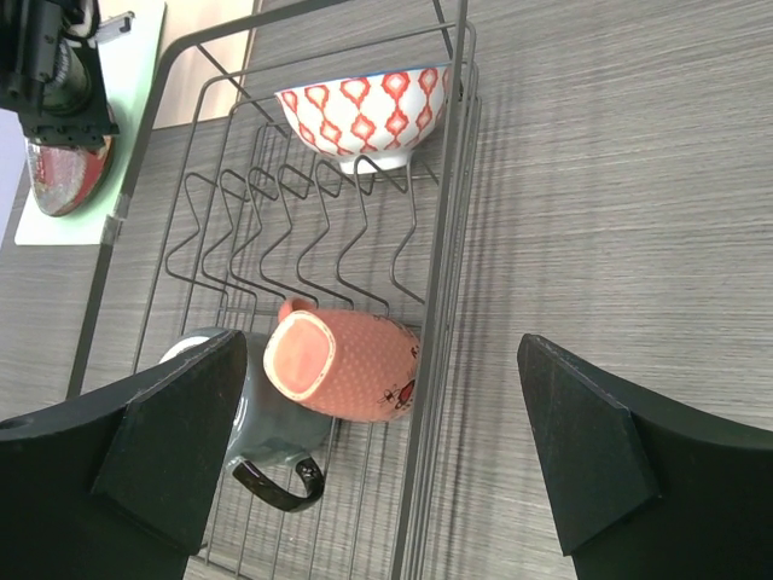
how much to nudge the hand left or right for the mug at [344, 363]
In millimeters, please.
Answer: 19 mm left
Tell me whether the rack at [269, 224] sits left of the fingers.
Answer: yes
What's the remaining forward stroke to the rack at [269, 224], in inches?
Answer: 9.3 in
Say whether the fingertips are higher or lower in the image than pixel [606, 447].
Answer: higher
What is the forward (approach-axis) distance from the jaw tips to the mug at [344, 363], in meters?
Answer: 0.042 m
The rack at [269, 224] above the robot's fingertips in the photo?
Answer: yes
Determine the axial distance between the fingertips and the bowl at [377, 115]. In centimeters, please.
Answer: 16.9 cm
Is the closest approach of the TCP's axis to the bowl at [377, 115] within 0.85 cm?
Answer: no
